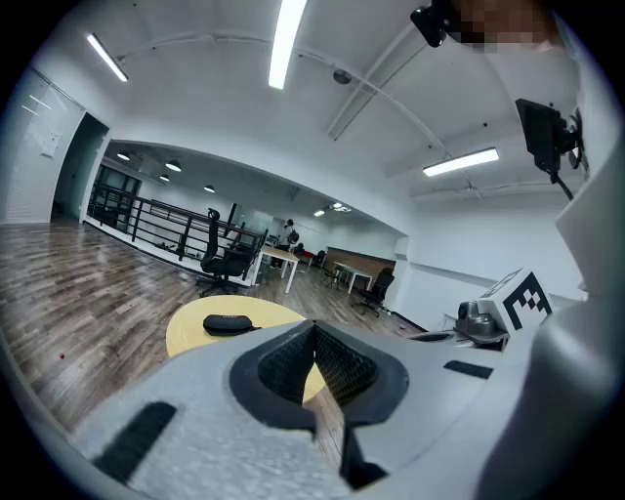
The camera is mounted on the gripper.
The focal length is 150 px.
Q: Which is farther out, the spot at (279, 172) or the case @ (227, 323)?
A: the spot at (279, 172)
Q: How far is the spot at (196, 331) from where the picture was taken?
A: 0.37 meters
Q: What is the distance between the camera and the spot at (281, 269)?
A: 5.13 meters
